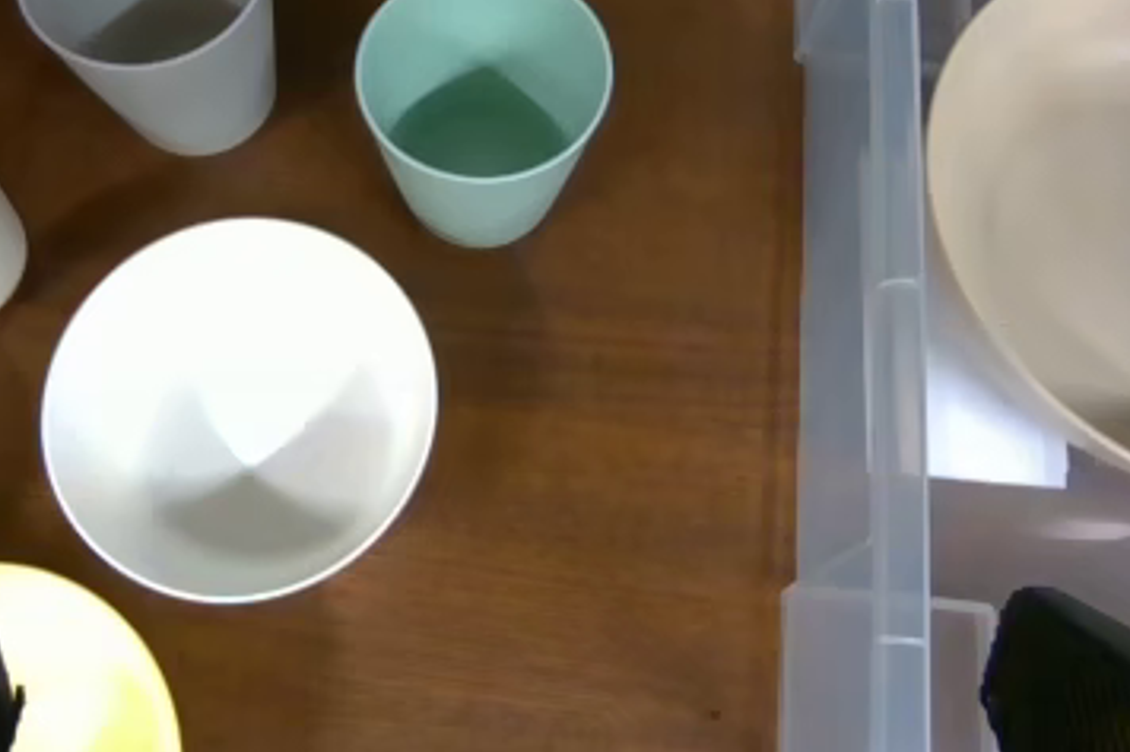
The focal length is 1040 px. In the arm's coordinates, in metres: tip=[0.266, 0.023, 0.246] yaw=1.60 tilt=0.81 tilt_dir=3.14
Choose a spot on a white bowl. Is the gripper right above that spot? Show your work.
White bowl: pixel (242, 372)
Where the gripper would land: (476, 658)
Error right in the picture ≈ -0.084 m
Error up in the picture ≈ 0.094 m
Picture right, in the arm's axes = (cos(yaw), sin(yaw)) = (cos(1.60), sin(1.60)) = (-0.029, 1.000)
Picture up, in the arm's axes = (-sin(yaw), cos(yaw)) = (-1.000, -0.029)
Move = error right × picture right + error up × picture up = -0.084 × (-0.029, 1.000) + 0.094 × (-1.000, -0.029) = (-0.092, -0.087) m
Target = tip + move = (0.266, 0.023) + (-0.092, -0.087) = (0.174, -0.064) m
Distance to move = √((-0.092)² + (-0.087)²) = 0.127 m
Lined up (within 0.02 m)? 0.127 ≥ 0.02, so no
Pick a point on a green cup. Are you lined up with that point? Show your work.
Green cup: pixel (484, 74)
Where the gripper would land: (476, 658)
Error right in the picture ≈ -0.003 m
Error up in the picture ≈ 0.200 m
Picture right, in the arm's axes = (cos(yaw), sin(yaw)) = (cos(1.60), sin(1.60)) = (-0.029, 1.000)
Picture up, in the arm's axes = (-sin(yaw), cos(yaw)) = (-1.000, -0.029)
Move = error right × picture right + error up × picture up = -0.003 × (-0.029, 1.000) + 0.200 × (-1.000, -0.029) = (-0.200, -0.009) m
Target = tip + move = (0.266, 0.023) + (-0.200, -0.009) = (0.066, 0.014) m
Distance to move = √((-0.200)² + (-0.009)²) = 0.200 m
Lined up (within 0.02 m)? 0.200 ≥ 0.02, so no
